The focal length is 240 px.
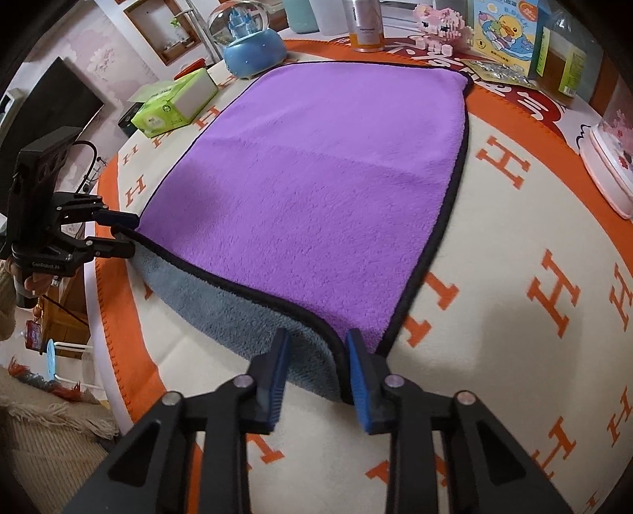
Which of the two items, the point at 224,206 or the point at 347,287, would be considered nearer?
the point at 347,287

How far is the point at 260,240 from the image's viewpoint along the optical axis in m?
0.168

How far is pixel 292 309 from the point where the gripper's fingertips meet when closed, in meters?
0.022

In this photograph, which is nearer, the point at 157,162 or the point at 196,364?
the point at 196,364

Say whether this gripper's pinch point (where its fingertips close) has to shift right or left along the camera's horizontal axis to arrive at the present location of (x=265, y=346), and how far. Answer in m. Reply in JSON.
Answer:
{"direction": "left", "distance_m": 0.032}

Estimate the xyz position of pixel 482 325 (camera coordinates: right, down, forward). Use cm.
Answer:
(9.7, 3.2, 11.7)

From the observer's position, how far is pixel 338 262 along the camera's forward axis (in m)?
0.148

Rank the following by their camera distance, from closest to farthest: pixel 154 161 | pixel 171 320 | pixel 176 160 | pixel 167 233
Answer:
pixel 171 320, pixel 167 233, pixel 176 160, pixel 154 161

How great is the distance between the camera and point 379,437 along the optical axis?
11.3 centimetres

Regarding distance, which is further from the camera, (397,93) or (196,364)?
(397,93)

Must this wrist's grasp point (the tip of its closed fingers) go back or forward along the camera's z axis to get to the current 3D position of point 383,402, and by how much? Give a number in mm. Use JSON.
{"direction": "back", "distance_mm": 59}

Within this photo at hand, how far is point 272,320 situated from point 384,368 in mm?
72

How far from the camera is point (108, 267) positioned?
9.07 inches

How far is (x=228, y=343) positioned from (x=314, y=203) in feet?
0.368

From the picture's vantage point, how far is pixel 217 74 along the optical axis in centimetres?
34.7

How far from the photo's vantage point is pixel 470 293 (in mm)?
124

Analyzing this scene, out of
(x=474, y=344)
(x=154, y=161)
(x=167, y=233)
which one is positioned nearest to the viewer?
(x=474, y=344)

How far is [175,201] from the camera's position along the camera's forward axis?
21.5 centimetres

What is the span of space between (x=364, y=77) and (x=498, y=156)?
0.168 meters

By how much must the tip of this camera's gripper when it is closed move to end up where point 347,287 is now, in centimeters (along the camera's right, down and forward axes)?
(1.7, -2.7, 1.2)

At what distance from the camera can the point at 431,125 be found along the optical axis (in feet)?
0.527

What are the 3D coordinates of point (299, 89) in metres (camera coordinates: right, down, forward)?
(-0.021, -0.212, 0.223)

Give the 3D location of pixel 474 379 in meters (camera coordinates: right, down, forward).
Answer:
(0.091, 0.063, 0.109)

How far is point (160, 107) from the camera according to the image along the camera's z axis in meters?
0.238

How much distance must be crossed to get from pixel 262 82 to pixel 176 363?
357 mm

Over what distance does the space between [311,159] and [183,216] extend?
0.431ft

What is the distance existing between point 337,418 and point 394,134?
0.209 metres
